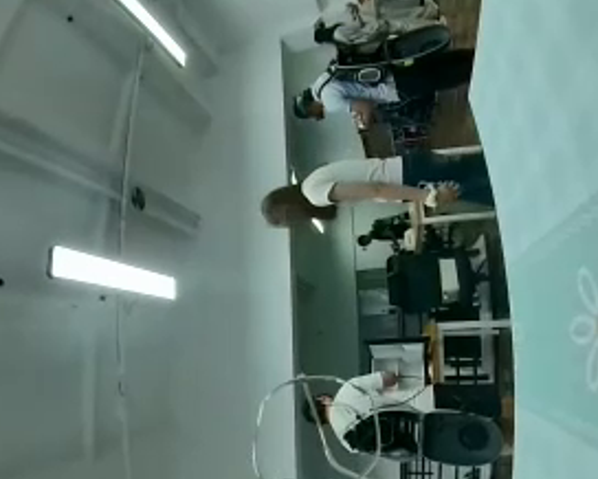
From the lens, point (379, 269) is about 6.86m away.
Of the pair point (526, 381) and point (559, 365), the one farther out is point (526, 381).
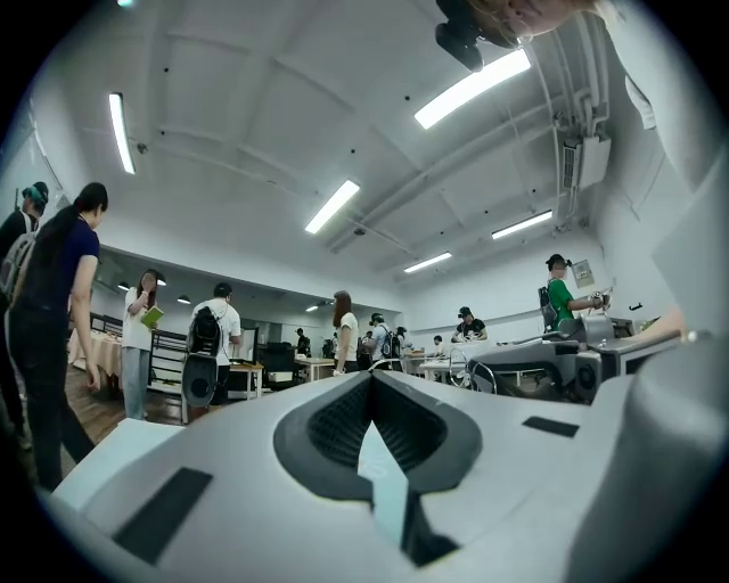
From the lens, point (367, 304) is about 4.61m away.
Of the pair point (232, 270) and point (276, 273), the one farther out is point (276, 273).
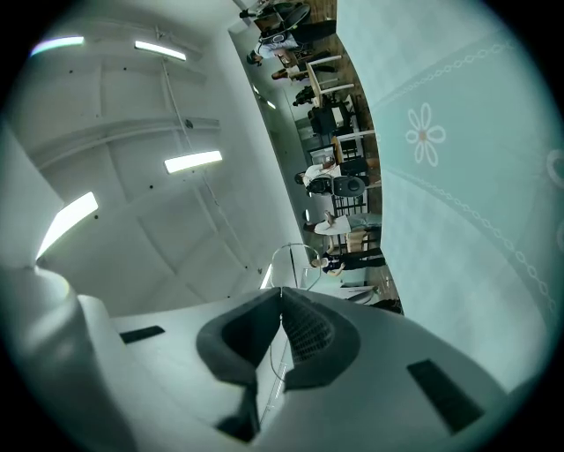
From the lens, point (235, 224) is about 3.64m away.
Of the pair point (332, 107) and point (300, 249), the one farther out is point (300, 249).
